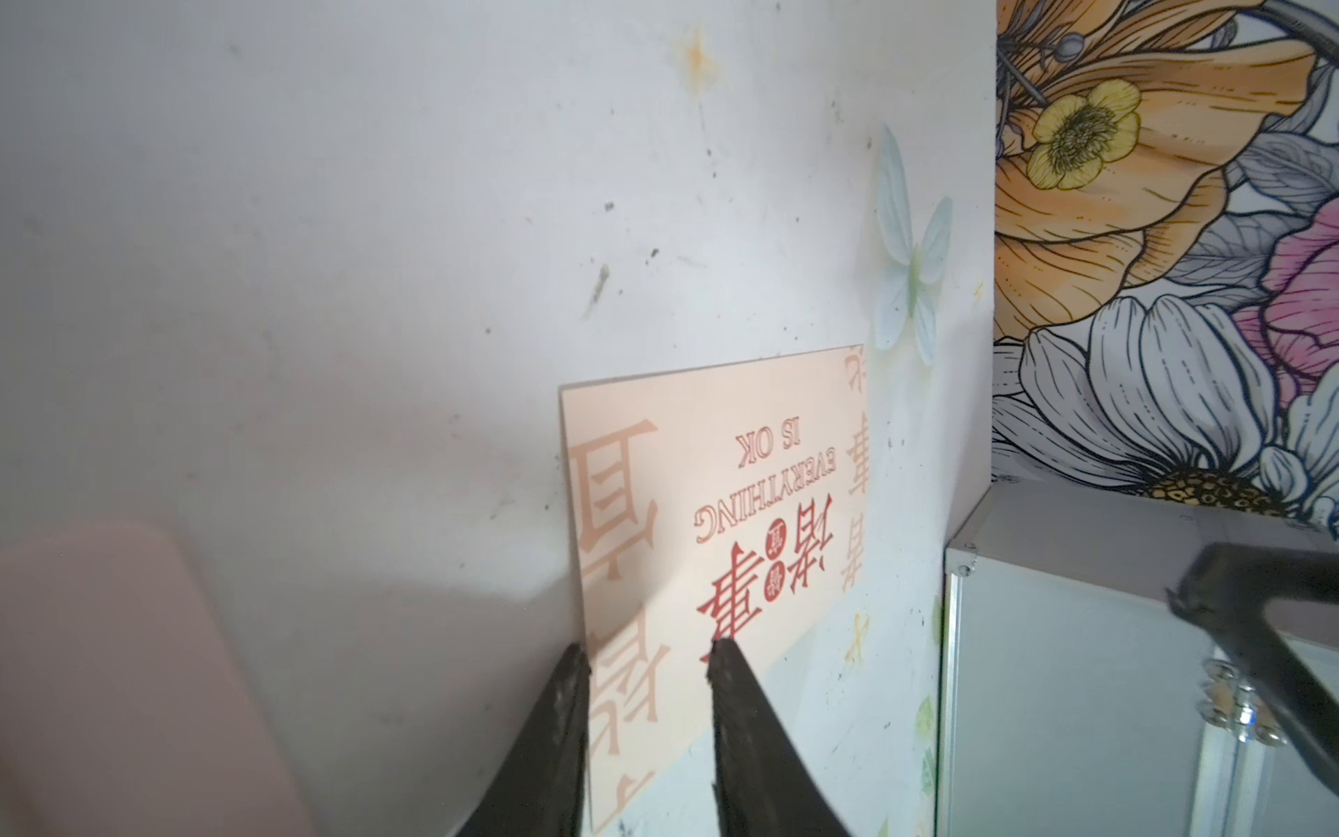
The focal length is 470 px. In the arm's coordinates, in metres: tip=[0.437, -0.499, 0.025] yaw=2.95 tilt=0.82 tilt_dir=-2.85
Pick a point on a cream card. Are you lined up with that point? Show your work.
Cream card: pixel (718, 463)
Spot straight below the gripper: (613, 639)
Offset right in the picture ≈ 0.037 m
Offset up in the picture ≈ 0.032 m
Picture right, in the arm's axes = (cos(yaw), sin(yaw)) = (cos(2.95), sin(2.95)) = (-0.982, 0.190)
Picture up, in the arm's axes = (-sin(yaw), cos(yaw)) = (-0.190, -0.982)
Move = offset right × picture right + offset up × picture up = 0.037 × (-0.982, 0.190) + 0.032 × (-0.190, -0.982) = (-0.042, -0.024) m
New position = tip + move = (0.437, -0.499) + (-0.042, -0.024) = (0.395, -0.523) m
Length of the move = √((-0.042)² + (-0.024)²) = 0.048 m
Lined up (within 0.02 m)? 0.048 ≥ 0.02, so no
